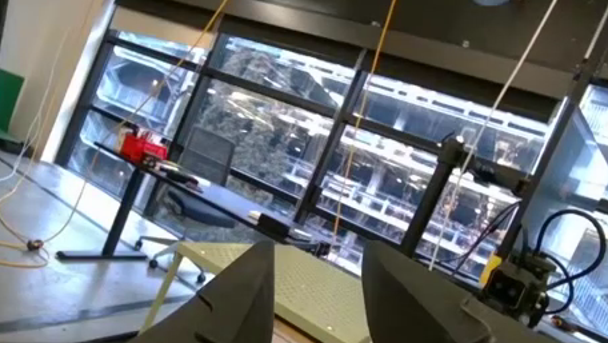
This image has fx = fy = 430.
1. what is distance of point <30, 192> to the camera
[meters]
3.55
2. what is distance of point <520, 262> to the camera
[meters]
0.63
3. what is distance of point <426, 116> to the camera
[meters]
3.50
